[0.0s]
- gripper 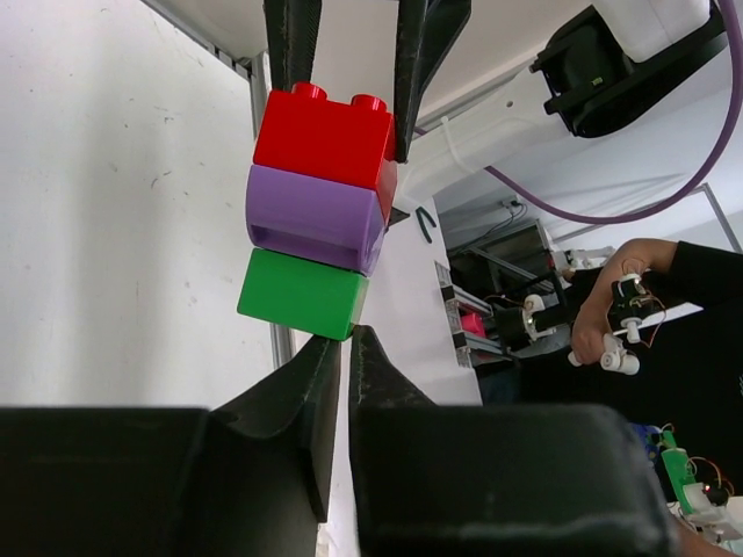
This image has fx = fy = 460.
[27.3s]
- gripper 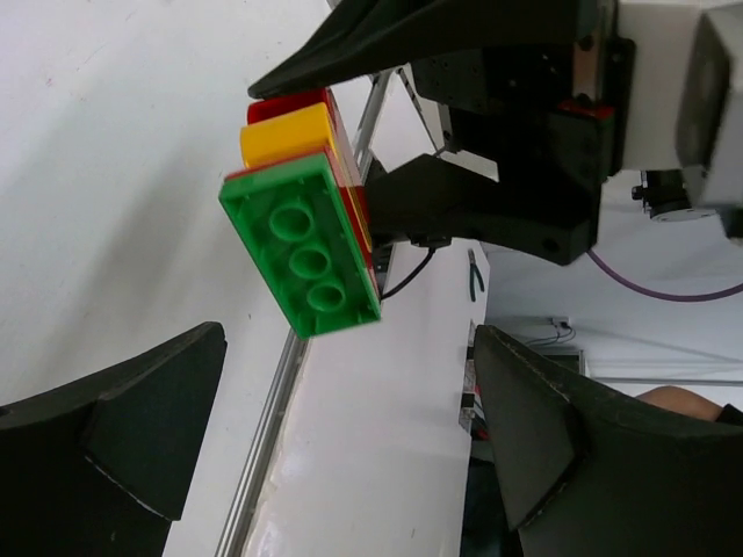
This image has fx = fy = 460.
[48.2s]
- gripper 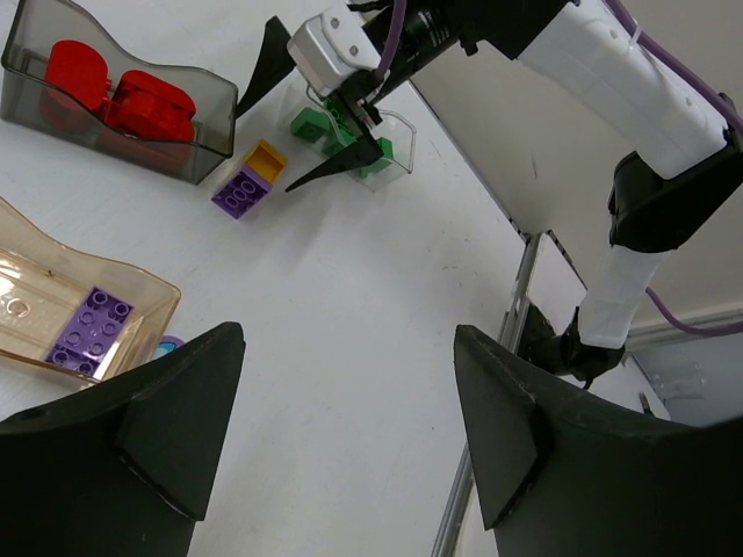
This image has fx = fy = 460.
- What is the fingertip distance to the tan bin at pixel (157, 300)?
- 232 mm.
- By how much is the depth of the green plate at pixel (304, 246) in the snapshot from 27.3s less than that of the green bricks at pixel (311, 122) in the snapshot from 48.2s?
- 366 mm.
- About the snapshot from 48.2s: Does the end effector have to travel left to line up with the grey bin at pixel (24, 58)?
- Yep.
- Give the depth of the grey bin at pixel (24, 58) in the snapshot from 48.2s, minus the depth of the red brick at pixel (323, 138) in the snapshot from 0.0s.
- 210 mm.
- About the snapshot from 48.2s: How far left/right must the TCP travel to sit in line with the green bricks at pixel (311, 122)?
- Left by 55 mm.
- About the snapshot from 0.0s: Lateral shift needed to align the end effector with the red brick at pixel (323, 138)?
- Left by 4 mm.
